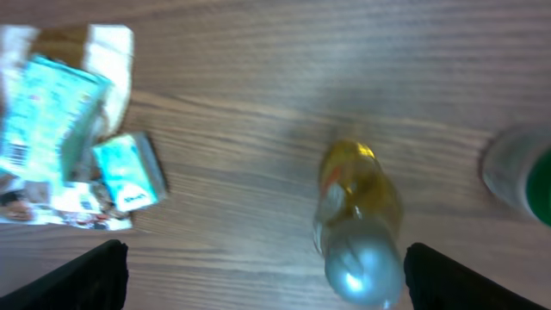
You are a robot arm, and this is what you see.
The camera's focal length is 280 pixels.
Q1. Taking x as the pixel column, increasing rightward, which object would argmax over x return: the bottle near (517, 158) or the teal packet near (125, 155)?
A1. the bottle

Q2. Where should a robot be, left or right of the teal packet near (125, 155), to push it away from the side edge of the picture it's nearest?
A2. left

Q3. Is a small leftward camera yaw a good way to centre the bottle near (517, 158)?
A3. no

